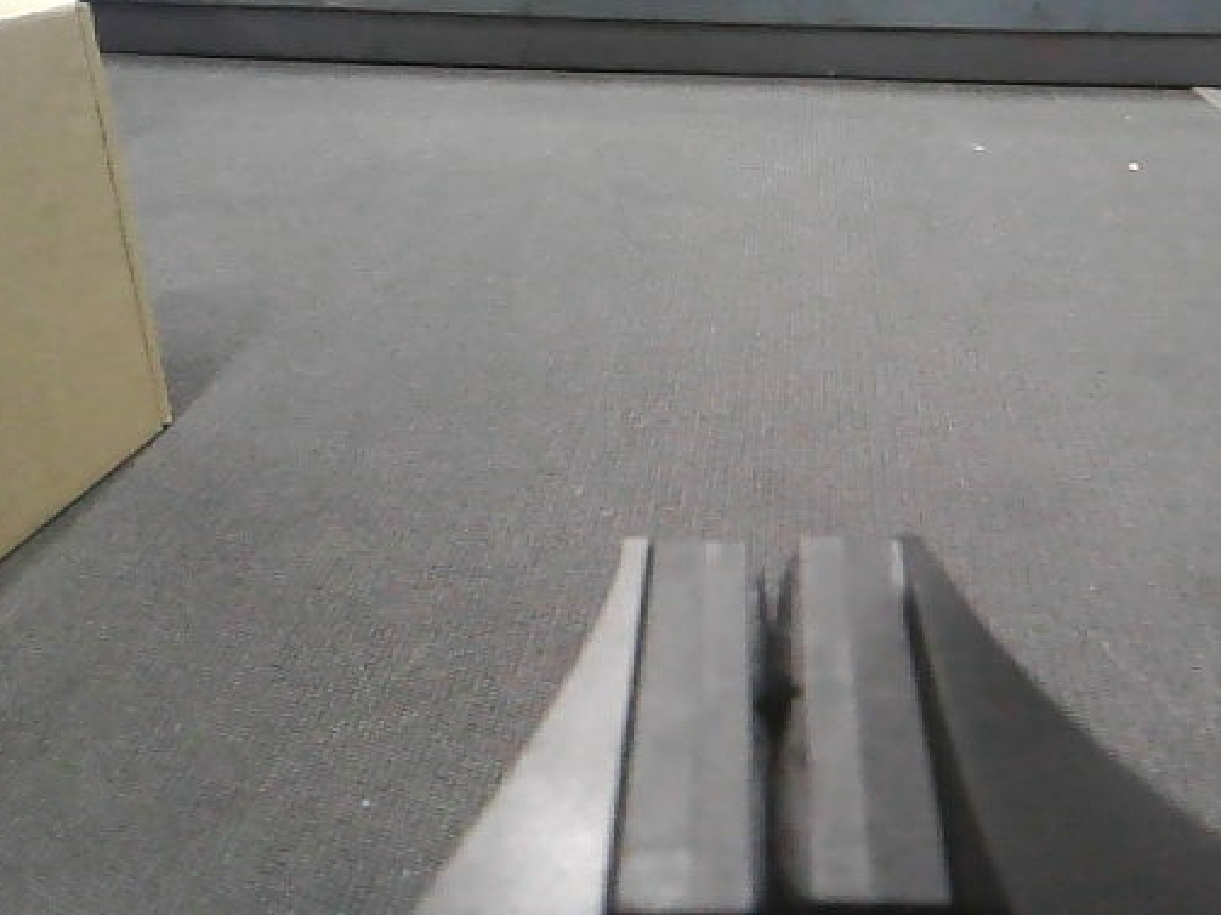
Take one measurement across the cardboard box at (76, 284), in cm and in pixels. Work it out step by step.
Real span ≈ 15.6 cm
Endpoints: (76, 3), (76, 496)
Span in the image = 496 - 3 = 493 px
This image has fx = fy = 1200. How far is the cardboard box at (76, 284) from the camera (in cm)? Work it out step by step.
Distance from the camera = focal length * real span / span in the image = 1200 * 15.6 / 493 = 38.0 cm
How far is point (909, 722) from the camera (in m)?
0.09
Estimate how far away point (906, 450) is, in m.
0.44
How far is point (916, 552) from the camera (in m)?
0.11
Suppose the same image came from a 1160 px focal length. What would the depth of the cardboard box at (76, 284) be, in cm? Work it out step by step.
Distance from the camera = focal length * real span / span in the image = 1160 * 15.6 / 493 = 36.7 cm
